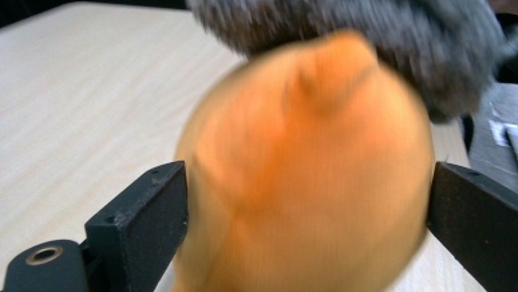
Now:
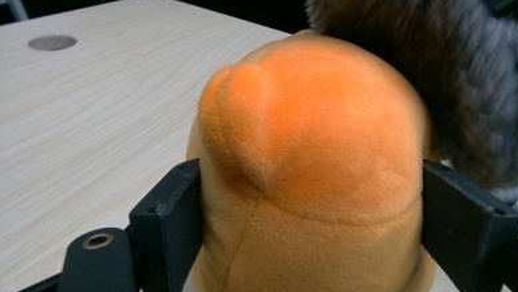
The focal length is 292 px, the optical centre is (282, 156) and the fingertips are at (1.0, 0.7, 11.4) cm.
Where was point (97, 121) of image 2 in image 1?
[25, 144]
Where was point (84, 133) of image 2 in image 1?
[13, 158]
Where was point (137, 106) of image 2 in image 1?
[69, 120]
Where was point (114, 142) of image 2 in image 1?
[48, 161]
